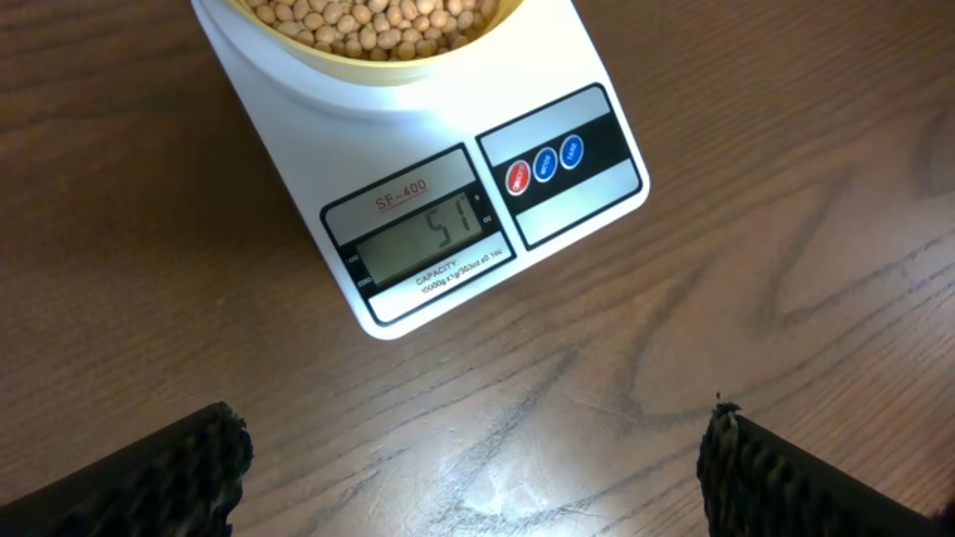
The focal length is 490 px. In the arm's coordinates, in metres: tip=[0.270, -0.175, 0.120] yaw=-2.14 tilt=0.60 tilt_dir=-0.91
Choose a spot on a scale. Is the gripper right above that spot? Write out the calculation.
Scale: at (433, 209)
Going straight down, the gripper lands at: (416, 372)
Gap right in the image ≈ 0.003 m
Gap up in the image ≈ 0.070 m
Image right, in the arm's axes = (cos(yaw), sin(yaw)) = (cos(-2.14), sin(-2.14)) = (-0.539, -0.842)
Image up, in the arm's axes = (-sin(yaw), cos(yaw)) = (0.842, -0.539)
Move = gap right × image right + gap up × image up = 0.003 × (-0.539, -0.842) + 0.070 × (0.842, -0.539) = (0.057, -0.040) m
New position = tip + move = (0.270, -0.175) + (0.057, -0.040) = (0.327, -0.215) m
Distance to move = √(0.057² + (-0.040)²) = 0.070 m
Lined up (within 0.02 m)? 0.070 ≥ 0.02, so no
